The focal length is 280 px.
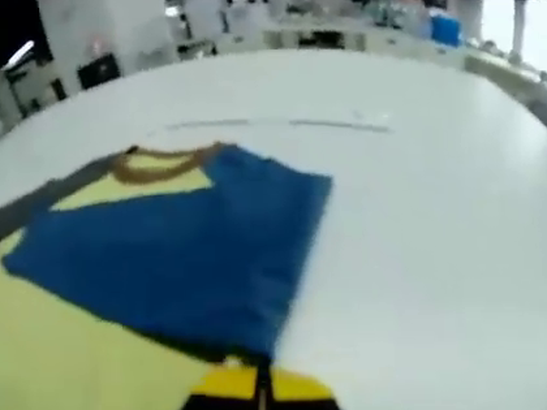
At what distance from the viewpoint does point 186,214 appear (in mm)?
202

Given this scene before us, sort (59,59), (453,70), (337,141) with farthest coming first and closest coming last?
(59,59) > (453,70) > (337,141)

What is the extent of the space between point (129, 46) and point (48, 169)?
2576 millimetres

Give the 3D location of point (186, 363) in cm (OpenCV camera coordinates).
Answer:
(-4.3, 7.9, 11.6)

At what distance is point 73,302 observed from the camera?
0.480ft

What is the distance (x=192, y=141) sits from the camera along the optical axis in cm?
31.5

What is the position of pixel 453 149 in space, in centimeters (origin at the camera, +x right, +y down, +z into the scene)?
(20.8, -7.2, 26.3)

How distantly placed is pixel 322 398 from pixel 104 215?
22.9 centimetres

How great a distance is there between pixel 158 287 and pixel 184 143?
0.209 metres

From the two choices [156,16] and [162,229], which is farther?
[156,16]

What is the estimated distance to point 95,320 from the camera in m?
0.136

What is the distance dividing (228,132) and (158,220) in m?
0.163

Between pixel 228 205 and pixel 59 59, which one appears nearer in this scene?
pixel 228 205

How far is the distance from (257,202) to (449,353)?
6.44 inches

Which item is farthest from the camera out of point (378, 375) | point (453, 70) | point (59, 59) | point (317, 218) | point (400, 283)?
point (59, 59)

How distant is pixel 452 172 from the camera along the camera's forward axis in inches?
9.00

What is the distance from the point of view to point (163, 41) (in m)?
2.054

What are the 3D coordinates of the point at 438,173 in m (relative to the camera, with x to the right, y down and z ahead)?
(0.157, -0.035, 0.227)

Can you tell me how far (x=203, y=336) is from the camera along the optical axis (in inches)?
4.79

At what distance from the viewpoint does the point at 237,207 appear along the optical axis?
200 millimetres

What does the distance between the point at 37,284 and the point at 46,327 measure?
0.052 m

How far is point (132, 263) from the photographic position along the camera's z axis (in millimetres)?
167

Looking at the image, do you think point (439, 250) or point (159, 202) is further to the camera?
point (159, 202)
